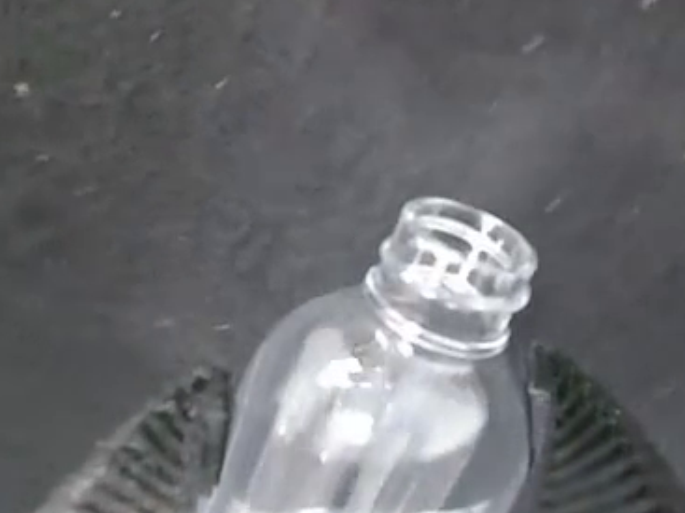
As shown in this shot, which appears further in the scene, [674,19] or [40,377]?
[40,377]

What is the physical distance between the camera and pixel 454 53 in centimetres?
14.0

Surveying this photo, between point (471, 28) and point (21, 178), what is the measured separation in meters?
0.08

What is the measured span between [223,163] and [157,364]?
42mm

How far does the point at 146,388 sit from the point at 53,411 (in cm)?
2.0

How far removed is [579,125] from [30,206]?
98 millimetres

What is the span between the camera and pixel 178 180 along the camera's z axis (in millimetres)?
152

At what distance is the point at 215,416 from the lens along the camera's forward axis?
117 millimetres

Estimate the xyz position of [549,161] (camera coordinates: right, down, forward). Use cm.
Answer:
(3.5, -1.6, 14.3)

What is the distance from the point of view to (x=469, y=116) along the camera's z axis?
14.2cm

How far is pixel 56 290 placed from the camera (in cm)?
16.1

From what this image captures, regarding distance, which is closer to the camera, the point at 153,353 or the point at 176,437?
the point at 176,437

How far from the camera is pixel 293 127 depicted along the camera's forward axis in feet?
0.48

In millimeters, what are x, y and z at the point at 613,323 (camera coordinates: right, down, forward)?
(49, 12, 150)

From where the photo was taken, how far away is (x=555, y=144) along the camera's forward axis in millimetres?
142

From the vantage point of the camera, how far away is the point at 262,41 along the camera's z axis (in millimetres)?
143

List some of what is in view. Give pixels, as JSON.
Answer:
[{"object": "clear plastic bottle", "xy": [368, 472]}]

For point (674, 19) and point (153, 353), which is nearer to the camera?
point (674, 19)
